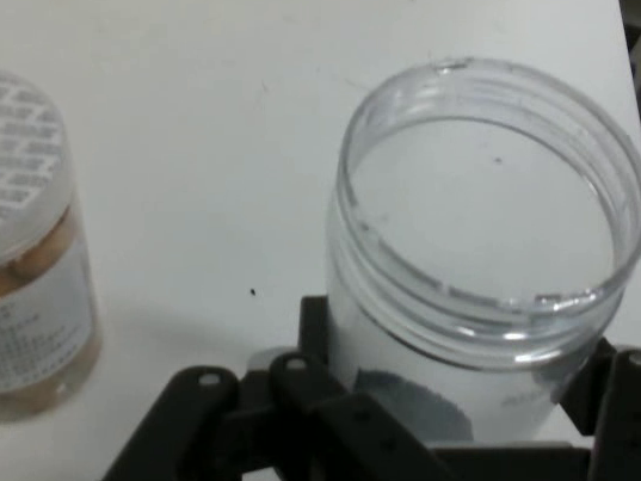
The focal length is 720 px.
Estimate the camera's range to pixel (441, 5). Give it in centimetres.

45.7 centimetres

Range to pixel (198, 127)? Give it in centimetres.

36.9 centimetres

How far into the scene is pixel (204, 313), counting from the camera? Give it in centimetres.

31.0 centimetres

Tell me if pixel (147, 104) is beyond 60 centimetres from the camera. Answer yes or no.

No

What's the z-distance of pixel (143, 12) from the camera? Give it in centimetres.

41.0 centimetres

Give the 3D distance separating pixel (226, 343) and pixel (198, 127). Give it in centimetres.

12.2 centimetres

